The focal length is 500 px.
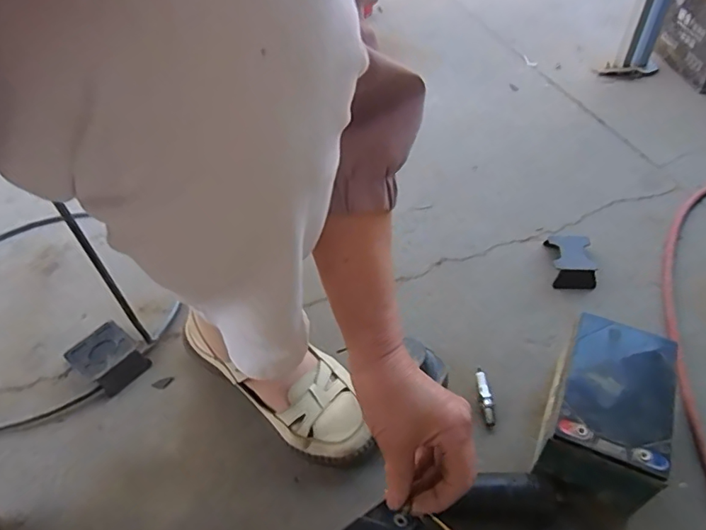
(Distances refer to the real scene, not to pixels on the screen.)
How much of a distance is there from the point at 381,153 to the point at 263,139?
174 millimetres

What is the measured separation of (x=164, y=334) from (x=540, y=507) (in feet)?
1.51

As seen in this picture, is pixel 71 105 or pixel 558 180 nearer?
pixel 71 105

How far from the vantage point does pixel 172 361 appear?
0.60 m

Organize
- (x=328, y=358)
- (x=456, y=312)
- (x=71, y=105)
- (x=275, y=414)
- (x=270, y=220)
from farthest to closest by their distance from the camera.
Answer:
(x=456, y=312)
(x=328, y=358)
(x=275, y=414)
(x=270, y=220)
(x=71, y=105)

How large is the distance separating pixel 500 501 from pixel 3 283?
687 mm

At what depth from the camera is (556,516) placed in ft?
1.46

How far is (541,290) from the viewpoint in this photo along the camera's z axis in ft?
2.14

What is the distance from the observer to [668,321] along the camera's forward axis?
602 mm

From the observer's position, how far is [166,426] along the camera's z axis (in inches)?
21.78

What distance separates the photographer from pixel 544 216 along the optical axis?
2.464 ft

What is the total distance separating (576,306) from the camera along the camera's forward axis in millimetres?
623

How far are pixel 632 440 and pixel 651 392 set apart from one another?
0.05m

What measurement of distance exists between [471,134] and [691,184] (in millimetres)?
384

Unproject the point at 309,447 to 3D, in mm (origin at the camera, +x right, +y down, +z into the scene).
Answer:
(-42, 180, 495)

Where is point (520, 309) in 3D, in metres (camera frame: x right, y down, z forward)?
(0.220, 0.059, 0.635)

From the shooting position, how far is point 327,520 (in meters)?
0.48

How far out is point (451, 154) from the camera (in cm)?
88.9

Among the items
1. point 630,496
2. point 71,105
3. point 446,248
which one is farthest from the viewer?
point 446,248

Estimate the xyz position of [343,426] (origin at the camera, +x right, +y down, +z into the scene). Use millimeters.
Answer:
(-9, 162, 500)

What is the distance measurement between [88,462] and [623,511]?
0.53m

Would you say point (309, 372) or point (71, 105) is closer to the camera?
point (71, 105)

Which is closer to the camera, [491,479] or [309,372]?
[491,479]
